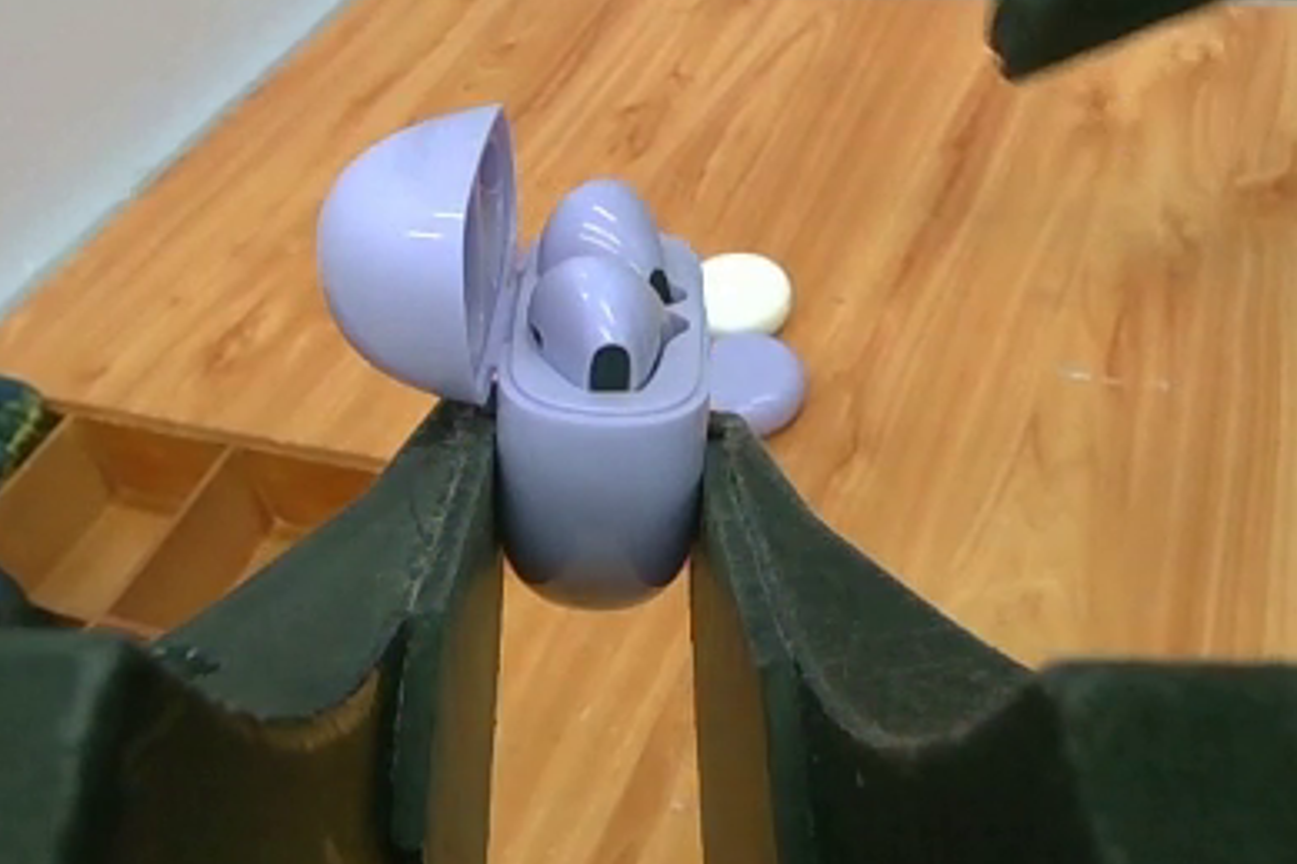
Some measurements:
**Question:** To grasp the lilac earbud at (595, 311), what opening width is needed? Use millimeters.
**Answer:** 13 mm

**Question:** In three-dimensional space, how far apart are the white puck at (741, 285) and the lilac charging case at (431, 278)? Use millimeters.
**Answer:** 439 mm

**Question:** The white puck — depth? Use millimeters.
**Answer:** 549 mm

**Question:** Camera distance of the lilac earbud at (595, 311)? Use millimeters.
**Answer:** 122 mm

